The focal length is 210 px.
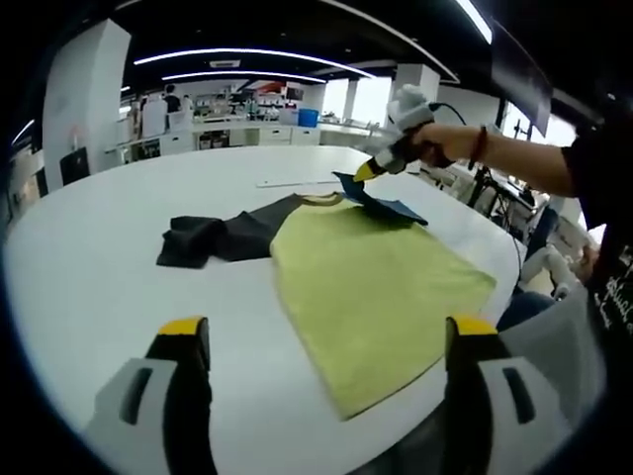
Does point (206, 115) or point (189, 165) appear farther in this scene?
point (206, 115)

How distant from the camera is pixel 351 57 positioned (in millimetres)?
4164

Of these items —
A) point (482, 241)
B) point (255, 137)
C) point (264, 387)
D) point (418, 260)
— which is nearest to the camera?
point (264, 387)

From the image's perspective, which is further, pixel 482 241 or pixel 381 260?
pixel 482 241

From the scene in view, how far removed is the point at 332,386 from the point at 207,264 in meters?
0.23

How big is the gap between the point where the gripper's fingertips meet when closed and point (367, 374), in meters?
0.11

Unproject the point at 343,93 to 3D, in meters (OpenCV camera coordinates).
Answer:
(0.593, -4.534, 5.738)

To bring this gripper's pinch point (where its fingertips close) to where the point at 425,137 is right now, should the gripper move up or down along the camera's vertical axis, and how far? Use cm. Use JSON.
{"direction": "up", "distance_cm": 19.5}

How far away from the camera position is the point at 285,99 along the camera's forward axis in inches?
179.00

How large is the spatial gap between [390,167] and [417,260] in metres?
0.17

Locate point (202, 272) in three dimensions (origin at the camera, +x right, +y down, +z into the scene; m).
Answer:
(-0.174, 0.057, 0.255)

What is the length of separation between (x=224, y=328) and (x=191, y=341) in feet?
0.48

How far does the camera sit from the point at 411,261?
0.34m

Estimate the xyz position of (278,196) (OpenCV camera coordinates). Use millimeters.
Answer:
(-115, -88, 495)

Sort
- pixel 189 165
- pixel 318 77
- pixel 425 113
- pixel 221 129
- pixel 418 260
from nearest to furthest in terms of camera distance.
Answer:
pixel 425 113, pixel 418 260, pixel 189 165, pixel 221 129, pixel 318 77

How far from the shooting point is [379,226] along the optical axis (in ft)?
1.42

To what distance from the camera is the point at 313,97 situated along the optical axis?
6.00 meters

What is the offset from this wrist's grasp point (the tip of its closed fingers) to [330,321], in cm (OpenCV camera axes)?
(0.9, 5.2, 10.3)

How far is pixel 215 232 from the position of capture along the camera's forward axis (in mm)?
287

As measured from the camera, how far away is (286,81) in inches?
208.59

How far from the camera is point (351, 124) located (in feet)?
15.90

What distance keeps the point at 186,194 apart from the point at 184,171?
0.23 m

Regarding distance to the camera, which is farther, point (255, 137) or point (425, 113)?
point (255, 137)

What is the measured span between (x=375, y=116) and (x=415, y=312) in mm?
5982

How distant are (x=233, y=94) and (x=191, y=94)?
1434 mm

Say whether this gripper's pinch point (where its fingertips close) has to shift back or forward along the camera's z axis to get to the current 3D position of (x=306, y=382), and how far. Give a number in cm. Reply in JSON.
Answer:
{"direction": "forward", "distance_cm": 3.7}

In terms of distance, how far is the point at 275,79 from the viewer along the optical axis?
5.25m
